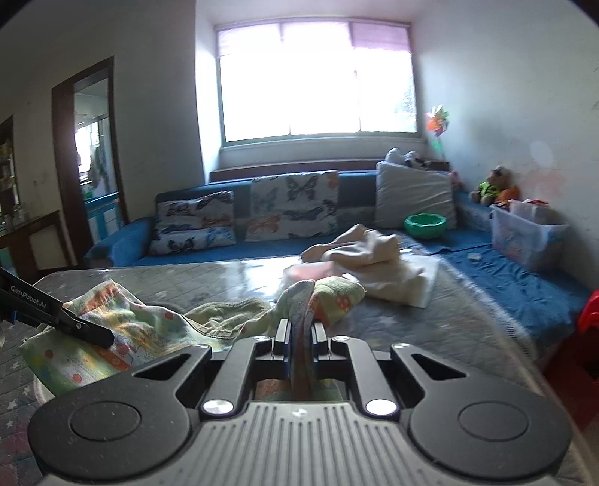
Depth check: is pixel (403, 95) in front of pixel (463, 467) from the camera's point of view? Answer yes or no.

no

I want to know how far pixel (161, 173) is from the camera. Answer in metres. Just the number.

2.01

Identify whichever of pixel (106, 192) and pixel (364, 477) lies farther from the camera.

pixel (106, 192)

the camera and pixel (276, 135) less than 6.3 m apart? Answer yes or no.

yes

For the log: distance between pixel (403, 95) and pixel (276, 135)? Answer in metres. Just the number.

1.47

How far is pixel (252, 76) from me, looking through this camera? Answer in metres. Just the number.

2.40

